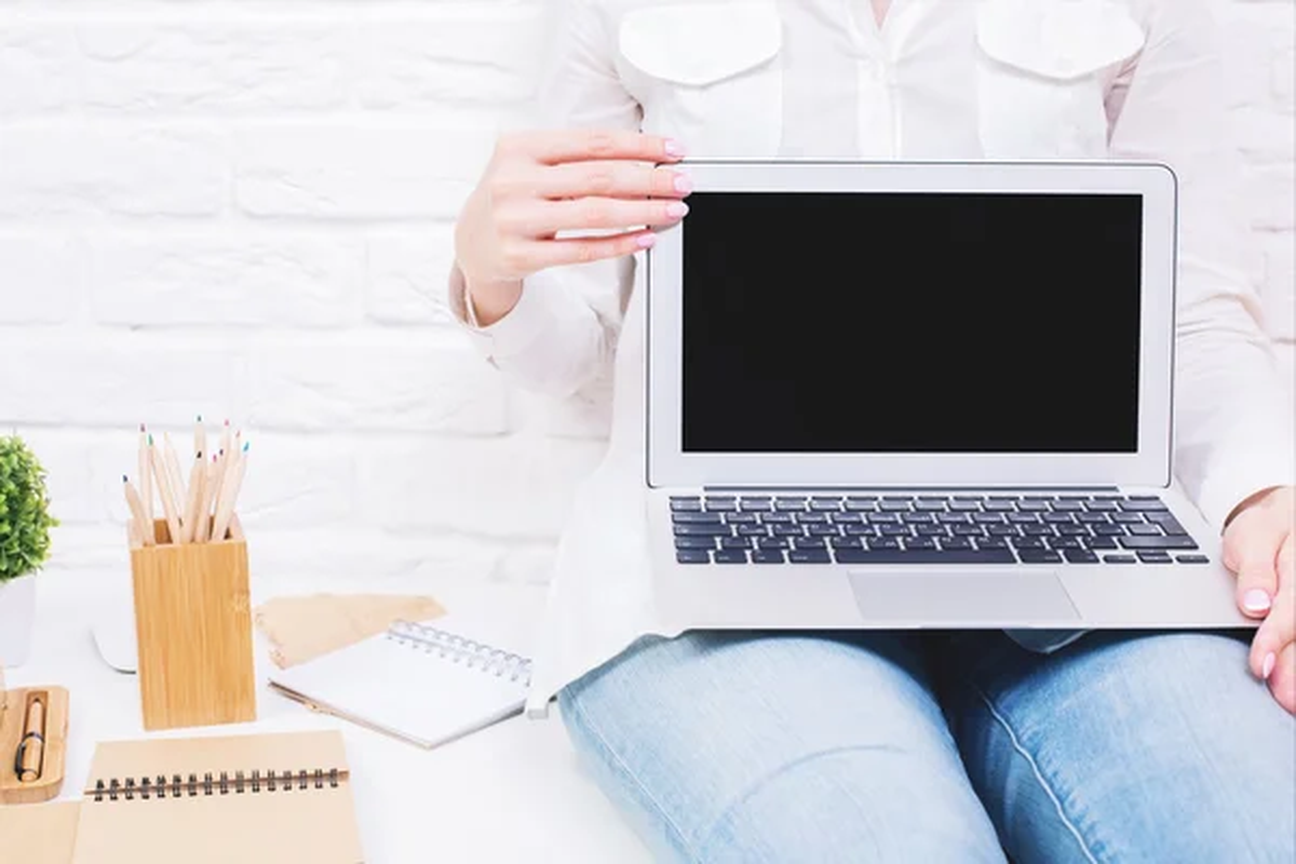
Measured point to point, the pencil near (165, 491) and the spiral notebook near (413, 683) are 0.6 ft apart.
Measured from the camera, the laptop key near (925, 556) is 3.9 ft away.
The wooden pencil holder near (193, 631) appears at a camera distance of 4.1 ft.
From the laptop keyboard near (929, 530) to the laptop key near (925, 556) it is 0.1 ft.
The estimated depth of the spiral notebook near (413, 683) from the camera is 4.3 ft.
